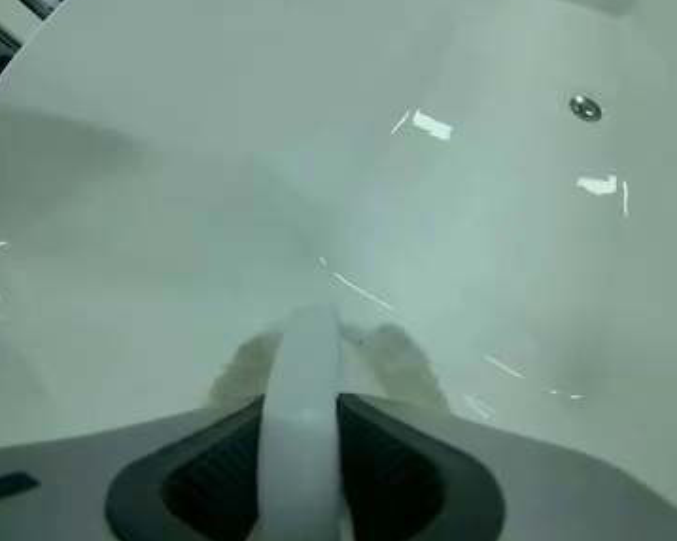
point column 494, row 152 or point column 502, row 347 farther away: point column 494, row 152
point column 362, row 190 → point column 392, row 93 length: 22 cm
point column 388, row 133 to point column 494, row 152 straight line: 19 cm
point column 362, row 190 range from camera: 48 cm
point column 473, row 154 depth from viewpoint: 45 cm
point column 555, row 214-point column 392, row 93 closer to camera: point column 555, row 214
